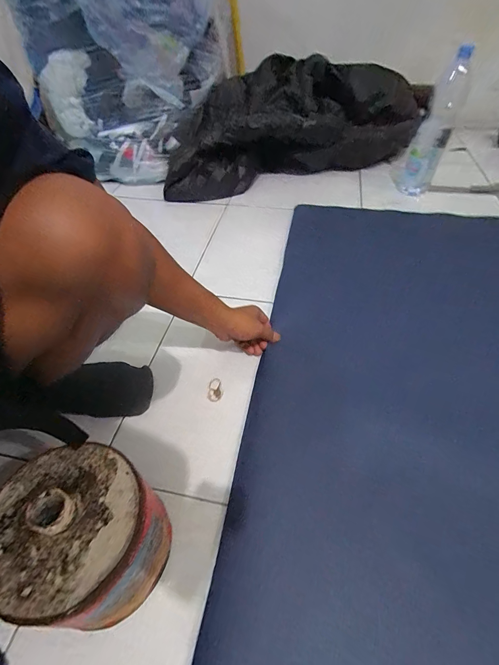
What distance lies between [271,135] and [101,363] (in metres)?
0.859

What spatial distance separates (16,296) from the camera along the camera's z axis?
0.225 m

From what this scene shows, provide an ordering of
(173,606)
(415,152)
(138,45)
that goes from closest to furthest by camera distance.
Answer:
(173,606)
(138,45)
(415,152)

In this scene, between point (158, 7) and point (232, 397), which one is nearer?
point (232, 397)

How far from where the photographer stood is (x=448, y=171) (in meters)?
1.043

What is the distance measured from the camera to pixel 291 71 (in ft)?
3.225

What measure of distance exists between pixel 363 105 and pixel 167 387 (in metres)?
1.246

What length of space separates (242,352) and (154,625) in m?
0.393

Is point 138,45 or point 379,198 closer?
point 138,45

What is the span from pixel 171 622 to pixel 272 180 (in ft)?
3.744

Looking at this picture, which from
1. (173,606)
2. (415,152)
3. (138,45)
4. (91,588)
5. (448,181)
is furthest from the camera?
(448,181)

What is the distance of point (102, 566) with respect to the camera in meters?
0.267

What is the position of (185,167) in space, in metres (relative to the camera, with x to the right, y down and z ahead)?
(-0.208, -0.538, 1.001)

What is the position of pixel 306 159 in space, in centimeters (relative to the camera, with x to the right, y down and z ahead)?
(19.2, -58.1, 103.2)

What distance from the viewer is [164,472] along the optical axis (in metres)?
0.456

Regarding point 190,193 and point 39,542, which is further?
point 190,193

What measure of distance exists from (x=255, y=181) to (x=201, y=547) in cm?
103.7

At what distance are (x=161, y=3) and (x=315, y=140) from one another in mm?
537

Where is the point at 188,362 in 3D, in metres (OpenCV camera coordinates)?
(-0.115, 0.056, 0.580)

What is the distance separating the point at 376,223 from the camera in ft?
2.838

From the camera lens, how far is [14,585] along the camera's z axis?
0.836 ft

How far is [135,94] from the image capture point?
2.928 ft

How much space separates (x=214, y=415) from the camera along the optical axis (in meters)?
0.513
